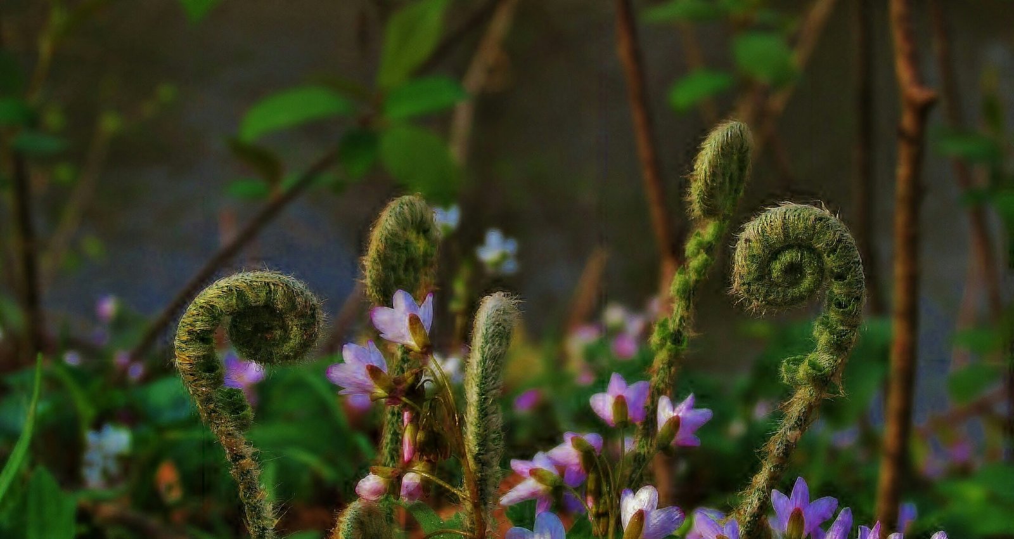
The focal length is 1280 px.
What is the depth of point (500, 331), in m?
0.293
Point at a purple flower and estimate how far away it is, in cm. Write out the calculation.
Location: (539, 482)
Edge pixels: (500, 498), (582, 477)
Apparent size = √((582 − 500)² + (498 − 477)²) = 85 px
Physical size ≈ 2.2 cm
Depth = focal length × physical size ÷ apparent size = 1280 × 2.2 ÷ 85 = 33.1 cm
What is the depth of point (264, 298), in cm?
29.7
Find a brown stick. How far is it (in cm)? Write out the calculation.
Location: (228, 253)
Edge pixels: (131, 352), (336, 149)
Apparent size = √((336 − 131)² + (352 − 149)²) = 289 px
Physical size ≈ 14.2 cm
Depth = focal length × physical size ÷ apparent size = 1280 × 14.2 ÷ 289 = 62.9 cm
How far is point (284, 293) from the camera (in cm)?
29.9
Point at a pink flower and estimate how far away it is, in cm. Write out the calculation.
Location: (402, 318)
Edge pixels: (373, 325), (432, 314)
Apparent size = √((432 − 373)² + (325 − 314)²) = 60 px
Physical size ≈ 1.4 cm
Depth = focal length × physical size ÷ apparent size = 1280 × 1.4 ÷ 60 = 29.9 cm
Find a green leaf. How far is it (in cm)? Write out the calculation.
Location: (292, 111)
Edge pixels: (241, 125), (344, 96)
Apparent size = √((344 − 241)² + (125 − 96)²) = 107 px
Physical size ≈ 5.2 cm
Depth = focal length × physical size ÷ apparent size = 1280 × 5.2 ÷ 107 = 62.2 cm
